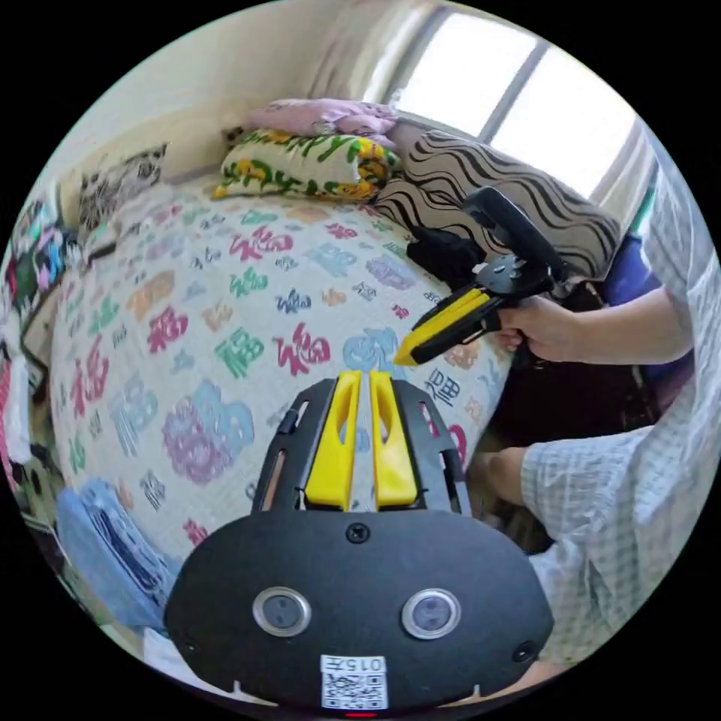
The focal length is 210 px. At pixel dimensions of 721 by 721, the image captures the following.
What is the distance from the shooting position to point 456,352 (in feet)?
1.715

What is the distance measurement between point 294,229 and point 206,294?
1.242 ft

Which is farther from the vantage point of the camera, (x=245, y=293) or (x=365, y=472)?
(x=245, y=293)

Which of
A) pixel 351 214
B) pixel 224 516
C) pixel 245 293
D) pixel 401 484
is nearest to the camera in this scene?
pixel 401 484

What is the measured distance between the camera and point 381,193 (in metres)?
0.808

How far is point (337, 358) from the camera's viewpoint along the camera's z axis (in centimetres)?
42.2

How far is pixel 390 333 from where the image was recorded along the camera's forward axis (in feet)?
1.618

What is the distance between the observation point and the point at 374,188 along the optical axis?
31.95 inches

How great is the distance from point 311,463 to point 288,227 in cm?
78.9

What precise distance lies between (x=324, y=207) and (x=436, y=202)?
486 millimetres

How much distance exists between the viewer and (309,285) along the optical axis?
49.7 centimetres

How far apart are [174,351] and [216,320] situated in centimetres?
11.8

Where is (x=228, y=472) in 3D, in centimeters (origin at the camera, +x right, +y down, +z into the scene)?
(-22.4, 17.3, 28.1)

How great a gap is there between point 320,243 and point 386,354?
43.4 centimetres

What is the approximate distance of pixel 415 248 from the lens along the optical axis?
2.187 ft

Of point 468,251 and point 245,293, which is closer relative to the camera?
point 245,293

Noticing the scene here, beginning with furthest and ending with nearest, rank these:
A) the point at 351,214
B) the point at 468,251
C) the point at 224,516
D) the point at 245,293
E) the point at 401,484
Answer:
the point at 351,214, the point at 468,251, the point at 245,293, the point at 224,516, the point at 401,484

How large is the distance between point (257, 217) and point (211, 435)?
0.752 metres

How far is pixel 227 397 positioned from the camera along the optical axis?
33.4 centimetres

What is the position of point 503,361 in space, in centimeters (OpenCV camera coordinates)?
(44.1, -2.0, 58.3)

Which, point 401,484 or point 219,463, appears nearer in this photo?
point 401,484

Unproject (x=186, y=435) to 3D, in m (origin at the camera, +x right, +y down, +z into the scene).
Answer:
(-0.316, 0.121, 0.283)

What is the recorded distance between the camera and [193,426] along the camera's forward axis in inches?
11.58
